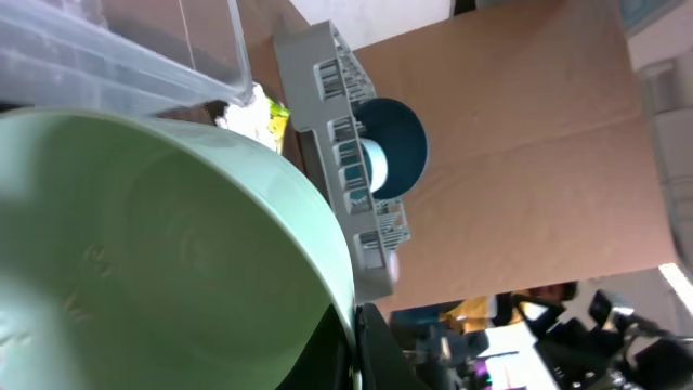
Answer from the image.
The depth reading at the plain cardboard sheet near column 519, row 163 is 100.3 cm.
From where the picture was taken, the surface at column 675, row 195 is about 298.5 cm away.
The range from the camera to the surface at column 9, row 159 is 9.2 cm.
